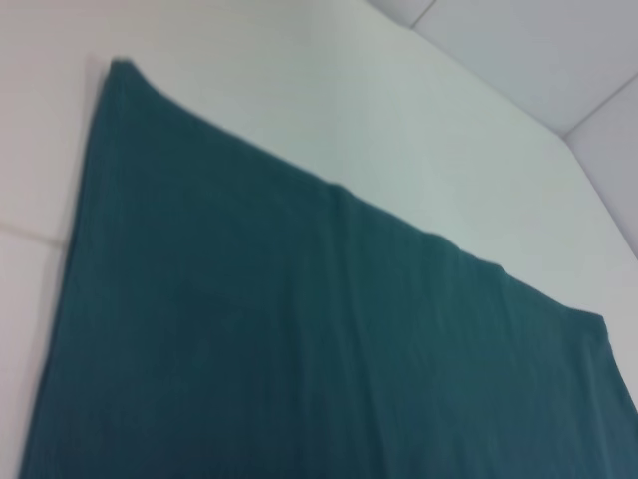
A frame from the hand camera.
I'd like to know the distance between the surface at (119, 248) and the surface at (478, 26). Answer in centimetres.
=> around 73.3 cm
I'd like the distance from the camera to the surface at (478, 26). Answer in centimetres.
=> around 87.2 cm
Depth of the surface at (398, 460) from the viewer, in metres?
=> around 0.330 m
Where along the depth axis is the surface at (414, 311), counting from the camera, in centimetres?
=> around 43.0 cm
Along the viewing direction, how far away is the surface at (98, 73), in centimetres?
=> around 37.0 cm
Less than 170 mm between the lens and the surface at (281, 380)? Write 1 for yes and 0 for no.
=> 0
